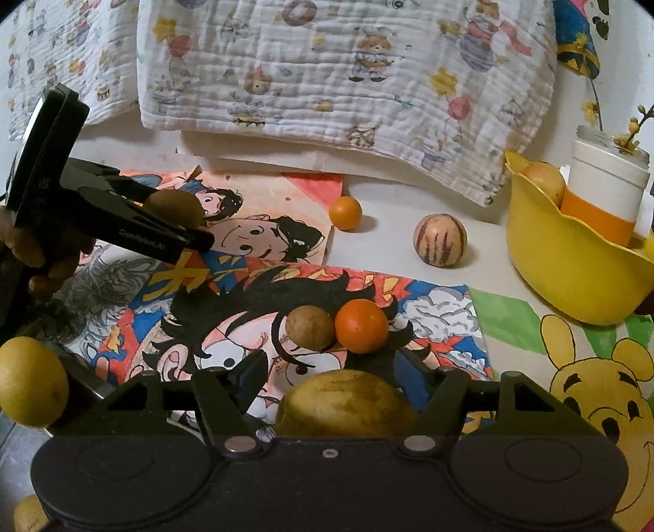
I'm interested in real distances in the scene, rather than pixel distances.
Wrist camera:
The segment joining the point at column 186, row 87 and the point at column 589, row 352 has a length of 47.6 cm.
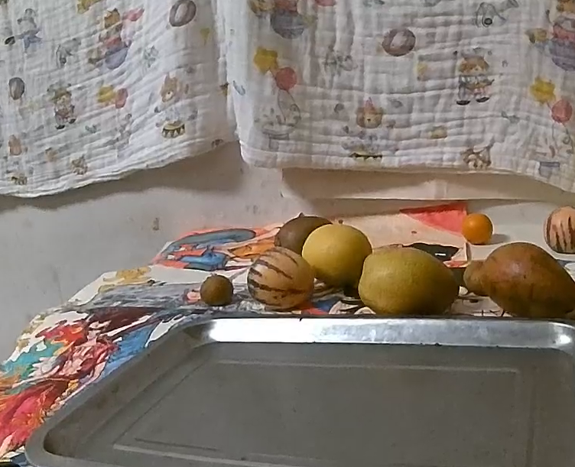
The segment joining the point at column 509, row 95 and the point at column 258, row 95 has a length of 27.3 cm.
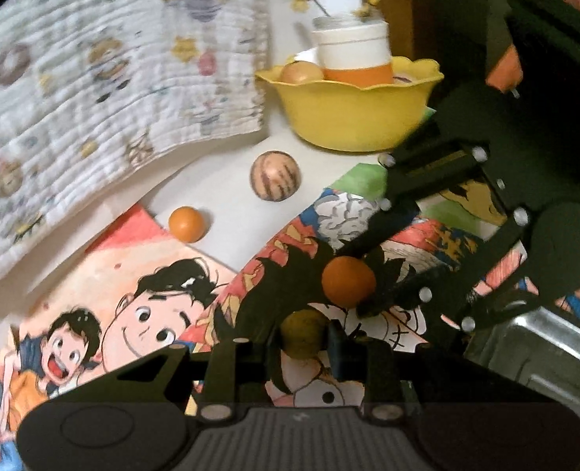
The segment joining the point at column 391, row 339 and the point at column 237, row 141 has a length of 29.6 cm.
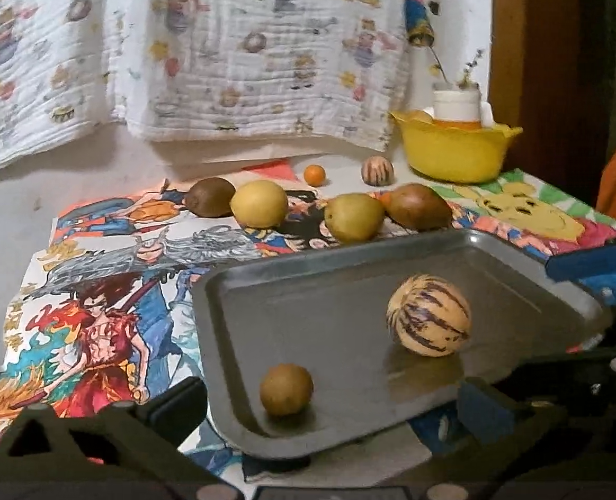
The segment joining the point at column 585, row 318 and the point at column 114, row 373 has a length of 35.9 cm.
